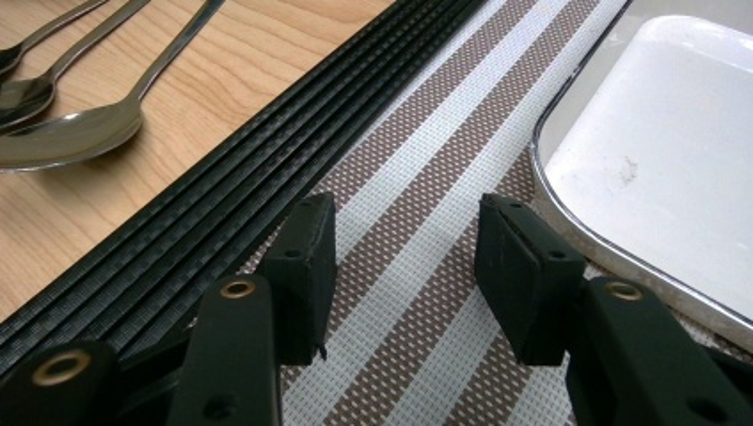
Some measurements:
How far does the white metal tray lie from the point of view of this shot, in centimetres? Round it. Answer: 13cm
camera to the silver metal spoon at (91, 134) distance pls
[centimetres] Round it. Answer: 13cm
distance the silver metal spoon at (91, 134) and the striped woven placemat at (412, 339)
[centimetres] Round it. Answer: 12cm
